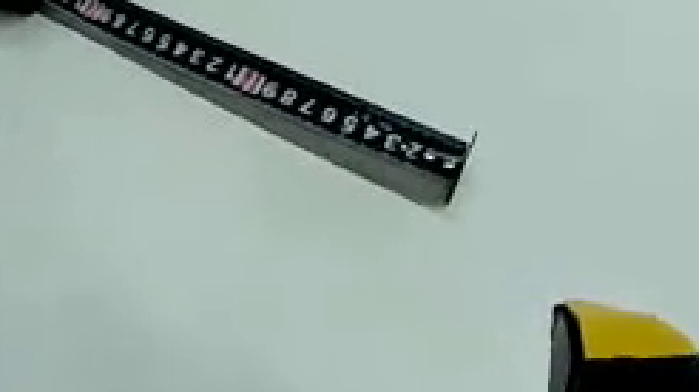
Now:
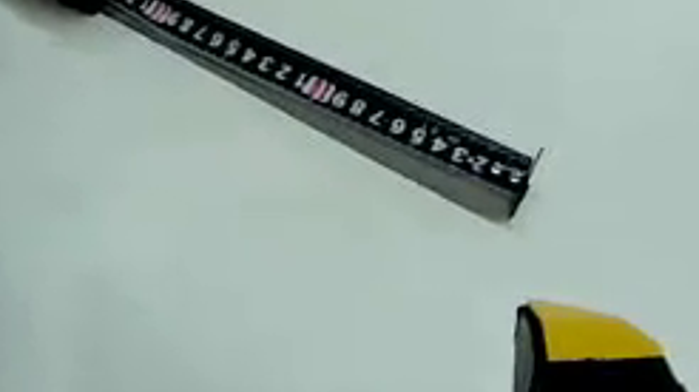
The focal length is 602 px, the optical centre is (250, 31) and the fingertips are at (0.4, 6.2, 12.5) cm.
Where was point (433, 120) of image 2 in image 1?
[364, 107]
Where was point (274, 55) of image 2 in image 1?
[204, 47]
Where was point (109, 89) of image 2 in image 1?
[48, 90]
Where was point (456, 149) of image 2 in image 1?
[388, 136]
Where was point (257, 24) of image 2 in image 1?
[186, 17]
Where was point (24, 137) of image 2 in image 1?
out of view
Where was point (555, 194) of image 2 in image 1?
[492, 179]
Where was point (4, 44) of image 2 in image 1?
out of view
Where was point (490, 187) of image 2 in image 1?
[423, 173]
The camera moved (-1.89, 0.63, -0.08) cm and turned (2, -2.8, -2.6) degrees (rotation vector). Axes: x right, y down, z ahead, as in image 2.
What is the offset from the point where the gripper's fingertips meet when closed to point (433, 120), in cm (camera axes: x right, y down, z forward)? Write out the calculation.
Match in image 1: (364, 107)
Lens distortion: too large to triangulate
Depth by eye ≈ 24.9 cm
Right of the camera ≈ 7.9 cm
Down from the camera ≈ 3.8 cm
Offset = (right, down, depth) − fingertips = (7.9, 3.8, 24.9) − (0.4, 6.2, 12.5) = (7.5, -2.4, 12.4) cm
Between the fingers? no
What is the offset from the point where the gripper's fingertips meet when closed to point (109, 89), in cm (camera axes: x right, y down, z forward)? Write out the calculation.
Match in image 1: (48, 90)
Lens distortion: too large to triangulate
Depth by eye ≈ 28.6 cm
Right of the camera = (x − centre x) × depth ÷ focal length = (109 − 250) × 28.6 ÷ 602 = -6.7 cm
Down from the camera = (y − centre y) × depth ÷ focal length = (89 − 31) × 28.6 ÷ 602 = 2.8 cm
Offset = (right, down, depth) − fingertips = (-6.7, 2.8, 28.6) − (0.4, 6.2, 12.5) = (-7.1, -3.4, 16.1) cm
Between the fingers? no
